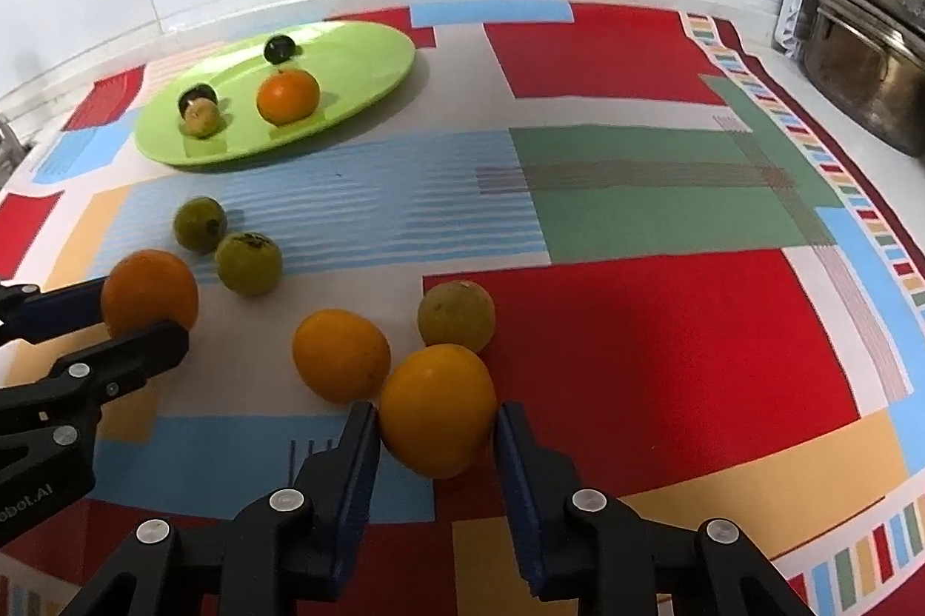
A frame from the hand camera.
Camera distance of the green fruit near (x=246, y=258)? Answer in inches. 6.8 inches
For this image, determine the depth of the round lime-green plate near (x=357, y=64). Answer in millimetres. 313 millimetres
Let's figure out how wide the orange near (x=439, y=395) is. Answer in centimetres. 3.0 centimetres
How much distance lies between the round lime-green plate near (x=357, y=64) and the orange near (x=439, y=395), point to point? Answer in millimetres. 290 millimetres
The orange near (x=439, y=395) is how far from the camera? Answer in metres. 0.110 metres
